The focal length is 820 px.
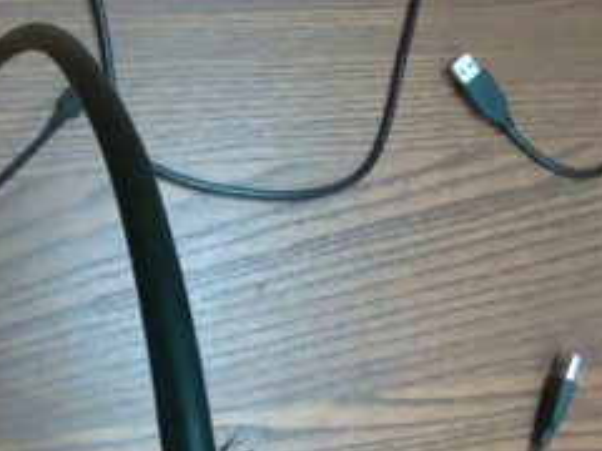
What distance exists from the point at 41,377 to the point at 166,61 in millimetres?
167

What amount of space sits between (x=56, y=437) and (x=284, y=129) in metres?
0.188

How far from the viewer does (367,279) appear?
16.62 inches

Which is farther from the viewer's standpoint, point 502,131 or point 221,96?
point 502,131

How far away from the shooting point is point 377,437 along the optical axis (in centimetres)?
41.0

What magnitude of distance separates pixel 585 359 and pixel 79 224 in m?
0.276

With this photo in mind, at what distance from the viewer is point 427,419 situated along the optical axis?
42.0 cm

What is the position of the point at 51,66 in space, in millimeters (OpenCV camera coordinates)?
(-123, -78, 388)

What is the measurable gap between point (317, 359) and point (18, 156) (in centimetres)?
17.5

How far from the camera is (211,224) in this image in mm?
401

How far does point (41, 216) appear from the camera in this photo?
375 millimetres

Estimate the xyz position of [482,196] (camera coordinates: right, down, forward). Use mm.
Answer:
(96, -16, 451)

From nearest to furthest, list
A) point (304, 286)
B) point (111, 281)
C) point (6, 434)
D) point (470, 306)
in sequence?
point (6, 434) → point (111, 281) → point (304, 286) → point (470, 306)

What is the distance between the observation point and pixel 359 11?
0.447m

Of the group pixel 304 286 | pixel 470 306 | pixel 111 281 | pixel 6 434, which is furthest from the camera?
pixel 470 306

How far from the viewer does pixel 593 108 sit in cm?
48.3

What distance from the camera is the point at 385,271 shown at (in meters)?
0.426

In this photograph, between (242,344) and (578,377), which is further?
(578,377)

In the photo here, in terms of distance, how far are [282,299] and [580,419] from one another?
174 millimetres

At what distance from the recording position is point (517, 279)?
44.9 cm

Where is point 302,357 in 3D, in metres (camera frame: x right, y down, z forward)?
(-0.001, 0.064, 0.405)

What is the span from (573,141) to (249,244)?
0.199 m

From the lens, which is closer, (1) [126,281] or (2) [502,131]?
(1) [126,281]
